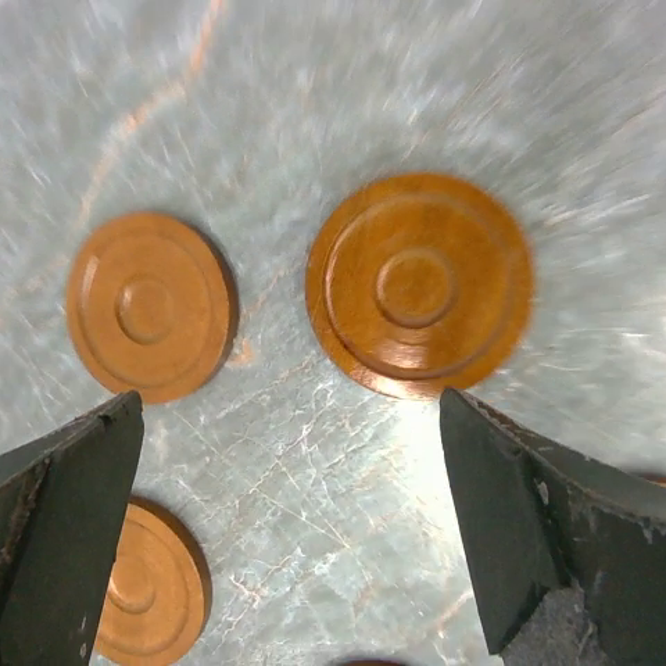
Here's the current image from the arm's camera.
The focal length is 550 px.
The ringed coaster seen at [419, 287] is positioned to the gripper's right.
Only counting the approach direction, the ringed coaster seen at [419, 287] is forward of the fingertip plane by 10.7cm.
